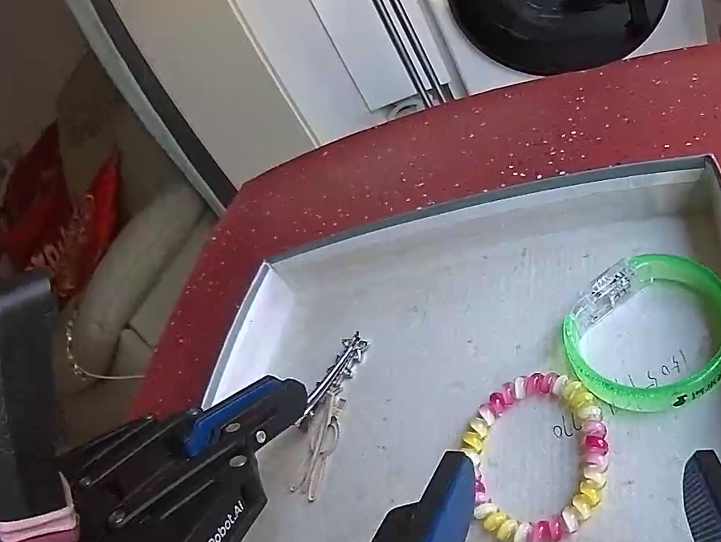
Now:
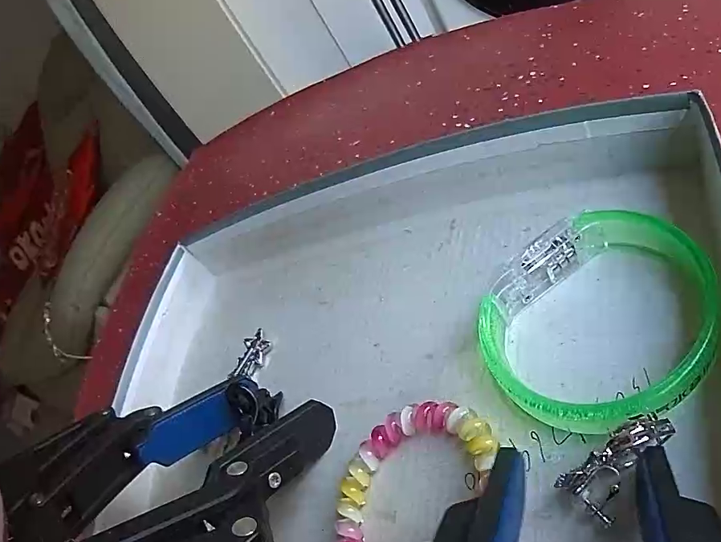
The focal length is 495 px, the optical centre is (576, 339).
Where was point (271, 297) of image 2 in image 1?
[360, 310]
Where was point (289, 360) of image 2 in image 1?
[384, 357]
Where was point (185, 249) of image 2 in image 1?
[271, 267]
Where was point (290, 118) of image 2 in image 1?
[344, 160]
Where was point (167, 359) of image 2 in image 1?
[254, 360]
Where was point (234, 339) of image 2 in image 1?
[328, 341]
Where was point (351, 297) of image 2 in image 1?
[440, 308]
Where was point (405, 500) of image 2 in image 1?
[503, 453]
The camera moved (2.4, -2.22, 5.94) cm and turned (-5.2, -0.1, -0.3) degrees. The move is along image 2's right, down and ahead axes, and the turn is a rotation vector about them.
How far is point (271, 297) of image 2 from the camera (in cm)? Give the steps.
Match in image 1: (360, 310)
Lens distortion: too large to triangulate
Depth by eye ≈ 21.1 cm
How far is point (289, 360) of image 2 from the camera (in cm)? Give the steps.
Match in image 1: (384, 357)
Lens distortion: too large to triangulate
Depth by eye ≈ 18.6 cm
